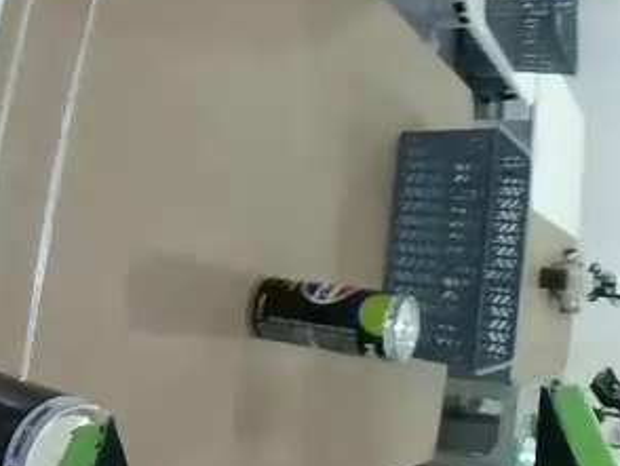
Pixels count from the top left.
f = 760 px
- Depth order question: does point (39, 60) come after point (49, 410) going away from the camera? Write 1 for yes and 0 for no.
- 1
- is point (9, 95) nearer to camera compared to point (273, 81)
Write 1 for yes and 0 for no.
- 1
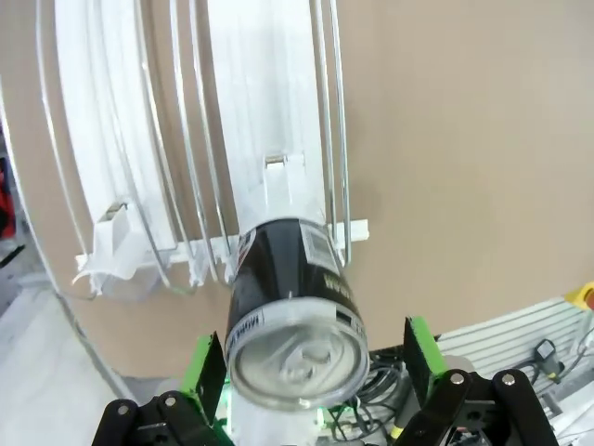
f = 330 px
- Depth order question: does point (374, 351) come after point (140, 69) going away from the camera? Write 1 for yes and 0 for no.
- 1
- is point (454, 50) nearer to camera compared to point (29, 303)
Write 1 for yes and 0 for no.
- 1
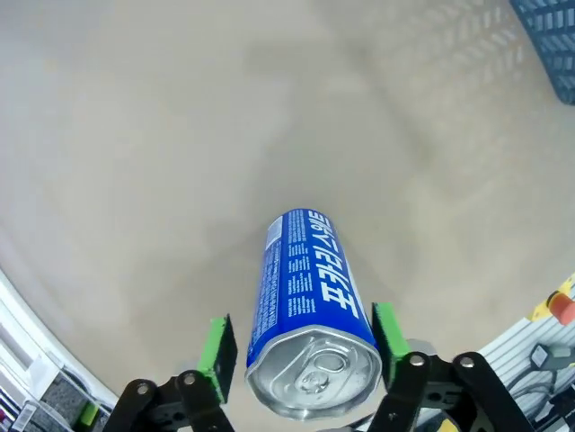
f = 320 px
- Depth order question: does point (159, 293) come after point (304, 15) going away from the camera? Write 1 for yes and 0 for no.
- 1
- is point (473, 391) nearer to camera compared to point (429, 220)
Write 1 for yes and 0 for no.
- 1
